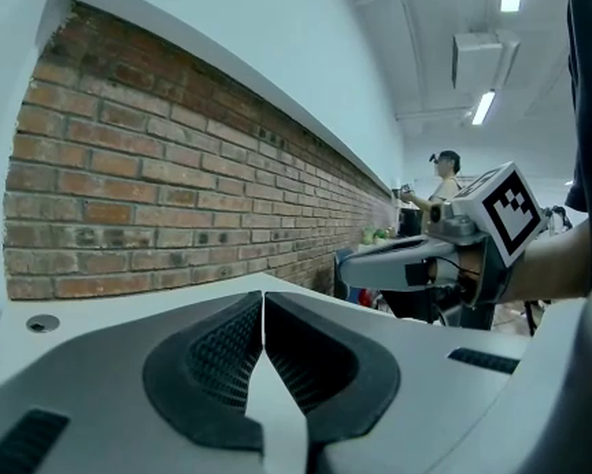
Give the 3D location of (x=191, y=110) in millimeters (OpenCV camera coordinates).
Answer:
(-303, -367, 480)

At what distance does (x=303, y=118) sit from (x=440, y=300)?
34.10 inches

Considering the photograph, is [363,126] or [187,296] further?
[363,126]

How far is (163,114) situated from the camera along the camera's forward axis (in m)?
0.416

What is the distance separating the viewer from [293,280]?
44.43 inches

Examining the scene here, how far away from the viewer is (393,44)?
1.930 metres

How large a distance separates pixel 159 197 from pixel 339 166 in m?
1.281

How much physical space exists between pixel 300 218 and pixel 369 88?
1568mm

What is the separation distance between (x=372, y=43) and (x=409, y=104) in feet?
6.185

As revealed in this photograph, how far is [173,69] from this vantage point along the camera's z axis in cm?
39.4

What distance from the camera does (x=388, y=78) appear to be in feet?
8.833

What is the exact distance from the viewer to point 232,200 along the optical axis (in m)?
0.683

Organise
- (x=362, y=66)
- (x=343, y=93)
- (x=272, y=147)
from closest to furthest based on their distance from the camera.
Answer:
(x=272, y=147) → (x=343, y=93) → (x=362, y=66)

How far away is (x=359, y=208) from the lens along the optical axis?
6.665ft

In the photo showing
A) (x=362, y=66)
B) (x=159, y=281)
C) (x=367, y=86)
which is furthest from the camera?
(x=367, y=86)

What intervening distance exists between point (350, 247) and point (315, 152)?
3.355 feet

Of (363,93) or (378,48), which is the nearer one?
(363,93)

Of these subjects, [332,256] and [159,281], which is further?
[332,256]

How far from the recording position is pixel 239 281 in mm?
740

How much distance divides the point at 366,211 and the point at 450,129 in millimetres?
3578

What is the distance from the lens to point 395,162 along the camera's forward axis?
127.13 inches

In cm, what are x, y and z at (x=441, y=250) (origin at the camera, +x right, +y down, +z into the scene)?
(12.0, 1.5, 15.9)

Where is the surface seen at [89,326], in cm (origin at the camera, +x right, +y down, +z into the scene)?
(-38.2, 19.9, 28.0)
